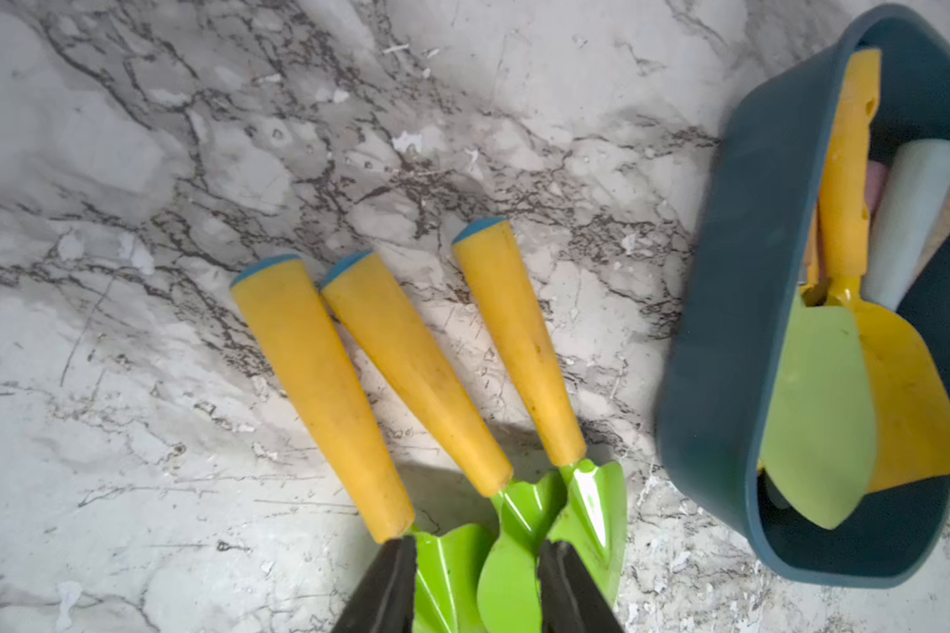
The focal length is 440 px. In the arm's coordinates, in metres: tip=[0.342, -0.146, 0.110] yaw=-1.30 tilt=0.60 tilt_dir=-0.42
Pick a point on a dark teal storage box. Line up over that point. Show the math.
Dark teal storage box: pixel (722, 323)
Where the gripper would land: (397, 456)
Offset right in the picture ≈ 0.149 m
Offset up in the picture ≈ 0.045 m
Picture right, in the arm's axes = (cos(yaw), sin(yaw)) = (cos(-1.30), sin(-1.30)) = (0.267, -0.964)
Picture up, in the arm's axes = (-sin(yaw), cos(yaw)) = (0.964, 0.267)
Move = offset right × picture right + offset up × picture up = 0.149 × (0.267, -0.964) + 0.045 × (0.964, 0.267) = (0.083, -0.132) m
New position = tip + move = (0.342, -0.146) + (0.083, -0.132) = (0.425, -0.278) m
Length of the move = √(0.083² + (-0.132)²) = 0.156 m
Lined up before moving (within 0.02 m)? 0.156 ≥ 0.02, so no
